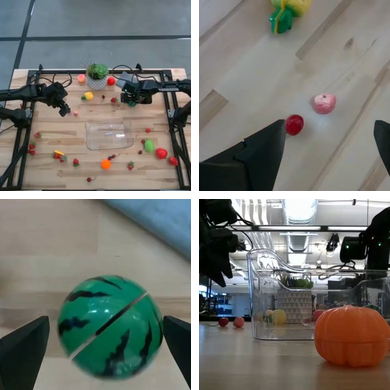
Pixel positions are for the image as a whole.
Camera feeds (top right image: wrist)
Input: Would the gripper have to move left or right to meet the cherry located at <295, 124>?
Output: left
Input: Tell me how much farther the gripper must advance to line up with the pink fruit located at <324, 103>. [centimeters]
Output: 9.6
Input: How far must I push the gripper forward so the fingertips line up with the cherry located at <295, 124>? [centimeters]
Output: 8.0
